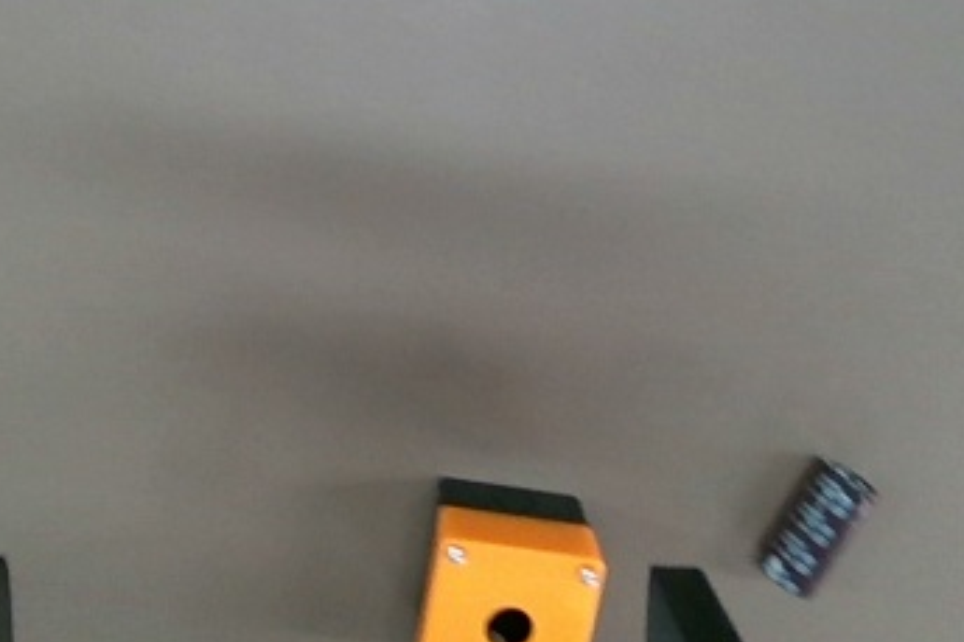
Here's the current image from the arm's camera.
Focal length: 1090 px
<question>how much do we shift the wrist sideways to center the fingers on the orange cube
I need it in centimetres. Round it.</question>
<answer>Right 6 cm</answer>
<question>how much do we shift the wrist sideways to center the fingers on the ribbed block
I need it in centimetres. Round it.</question>
<answer>Right 21 cm</answer>
<question>Report the depth value at the ribbed block. I need it in centimetres. Round it.</question>
<answer>Approx. 51 cm</answer>
<question>How much distance separates the camera from the orange cube (centimetres)? Round it.</question>
<answer>Approx. 47 cm</answer>
<question>What is the vertical displacement of the orange cube from the gripper axis in the gripper's own frame (centimetres)? Round it.</question>
<answer>Down 15 cm</answer>
